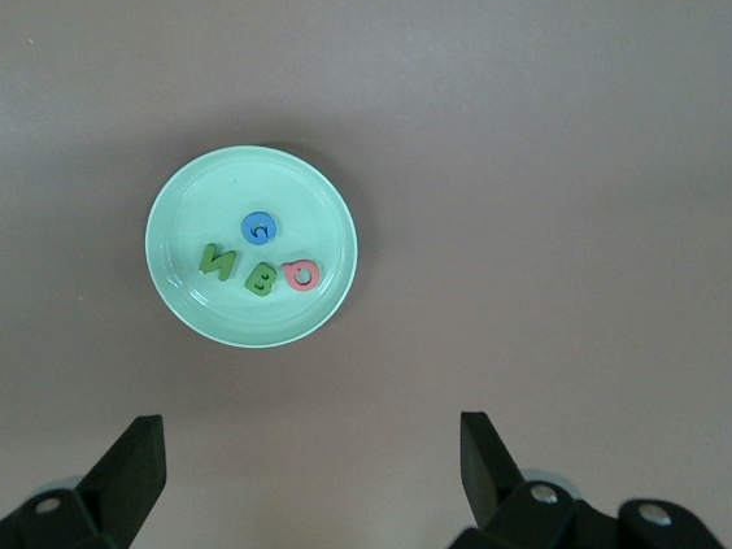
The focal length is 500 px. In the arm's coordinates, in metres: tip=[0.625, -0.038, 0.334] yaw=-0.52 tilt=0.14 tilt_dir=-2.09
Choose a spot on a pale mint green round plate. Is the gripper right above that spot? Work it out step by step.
Pale mint green round plate: pixel (203, 205)
Spot straight below the gripper: (330, 213)
Error right in the image ~ -0.121 m
Error up in the image ~ 0.009 m
Image right, in the arm's axes = (cos(yaw), sin(yaw)) = (cos(-0.52), sin(-0.52)) = (0.868, -0.497)
Image up, in the arm's axes = (-sin(yaw), cos(yaw)) = (0.497, 0.868)
Move = error right * image right + error up * image up = -0.121 * (0.868, -0.497) + 0.009 * (0.497, 0.868) = (-0.101, 0.068) m
Goal = tip + move = (0.625, -0.038) + (-0.101, 0.068) = (0.524, 0.030) m
Length of the move = sqrt((-0.101)**2 + 0.068**2) = 0.122 m
Lined up (within 0.02 m)? 0.122 >= 0.02, so no
